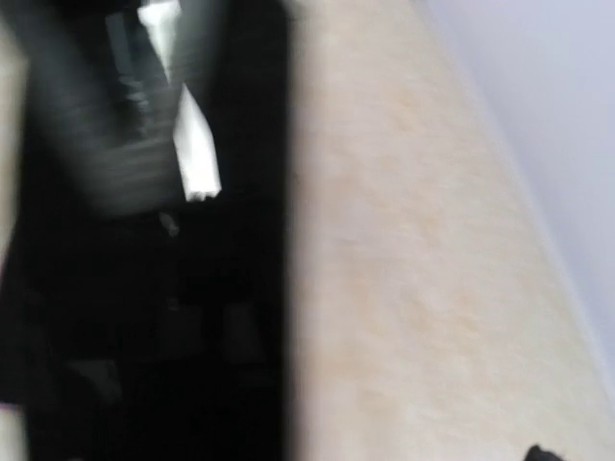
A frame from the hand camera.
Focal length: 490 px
relative depth the point at (x=402, y=107) wrt the point at (x=323, y=313): 19.3 cm
the point at (x=334, y=51) camera distance: 48.1 cm
estimated depth of the point at (x=543, y=270): 52.0 cm
distance from the point at (x=553, y=432) to the point at (x=347, y=194): 28.4 cm
dist the point at (x=564, y=120) to the point at (x=402, y=107): 22.6 cm
the point at (x=553, y=432) vs the point at (x=564, y=120) farther: the point at (x=564, y=120)
range to the point at (x=347, y=194): 38.2 cm
